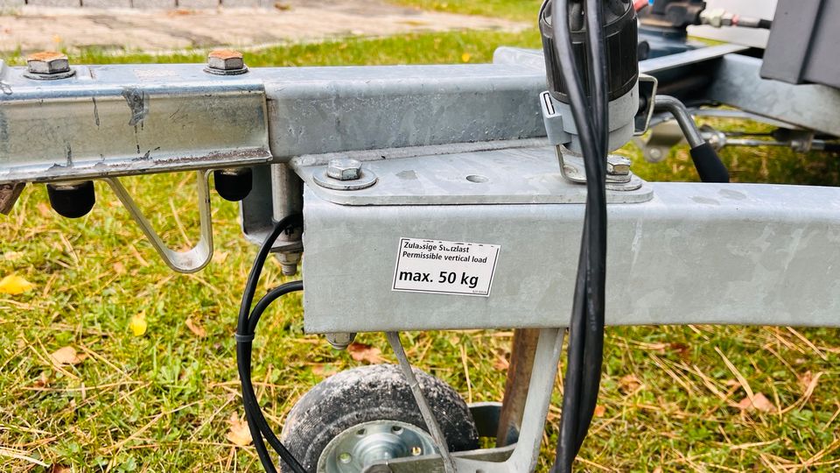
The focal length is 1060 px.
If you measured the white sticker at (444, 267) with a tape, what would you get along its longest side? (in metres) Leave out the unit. 0.067
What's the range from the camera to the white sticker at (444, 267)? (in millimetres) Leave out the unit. 720
